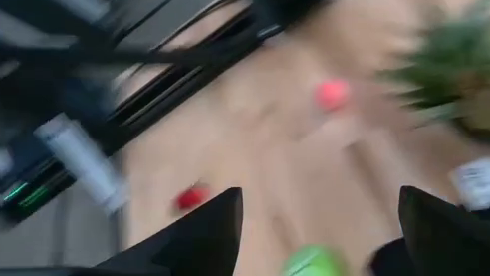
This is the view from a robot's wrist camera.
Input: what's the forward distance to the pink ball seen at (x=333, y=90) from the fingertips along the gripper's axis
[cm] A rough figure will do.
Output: around 26 centimetres
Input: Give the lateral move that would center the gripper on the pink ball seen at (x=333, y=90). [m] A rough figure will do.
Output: 0.03 metres to the right
